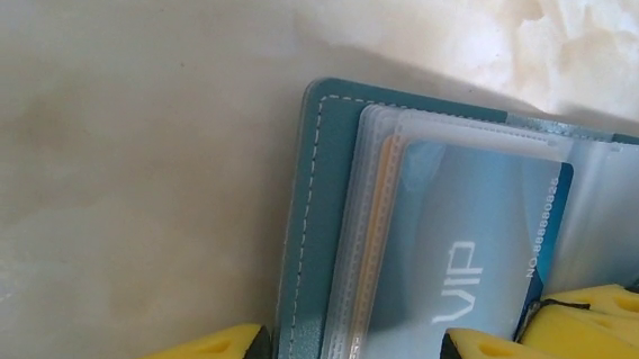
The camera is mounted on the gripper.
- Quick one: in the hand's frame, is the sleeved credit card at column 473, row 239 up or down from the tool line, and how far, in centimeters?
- About 1.7 centimetres up.
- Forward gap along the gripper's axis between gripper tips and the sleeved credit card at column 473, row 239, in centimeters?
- Around 1.6 centimetres forward.
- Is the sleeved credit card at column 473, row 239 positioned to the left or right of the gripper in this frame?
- Pretty sure it's right.
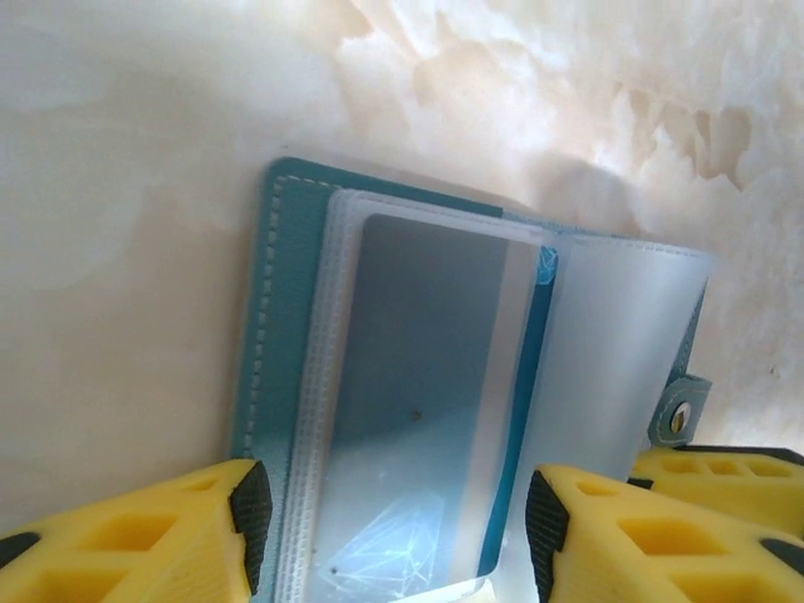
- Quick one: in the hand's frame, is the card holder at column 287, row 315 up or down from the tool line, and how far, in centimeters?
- About 3.0 centimetres up.
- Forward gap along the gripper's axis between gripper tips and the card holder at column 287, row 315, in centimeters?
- Around 1.1 centimetres forward.
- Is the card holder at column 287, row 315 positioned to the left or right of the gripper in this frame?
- Pretty sure it's left.
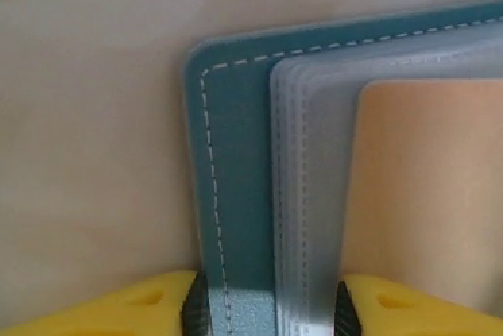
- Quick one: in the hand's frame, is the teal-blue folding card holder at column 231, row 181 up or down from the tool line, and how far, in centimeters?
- About 2.5 centimetres up.
